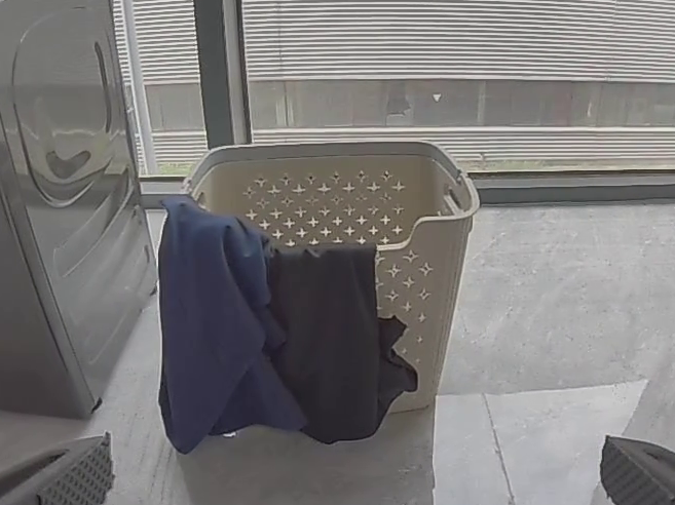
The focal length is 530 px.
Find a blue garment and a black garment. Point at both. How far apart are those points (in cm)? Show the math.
Blue garment: at (221, 386), depth ~ 61.4 cm
Black garment: at (337, 358), depth ~ 63.0 cm
Difference in the image plane ~ 14.5 cm
Depth difference = 63.0 - 61.4 = 1.6 cm
Total distance = sqrt(difference in the image plane**2 + depth difference**2) = sqrt(14.5**2 + 1.6**2) = 14.6 cm
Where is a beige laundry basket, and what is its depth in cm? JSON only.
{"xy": [406, 200], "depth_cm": 86.6}
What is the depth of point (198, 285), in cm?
57.7
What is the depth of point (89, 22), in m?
0.747
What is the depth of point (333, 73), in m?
1.311
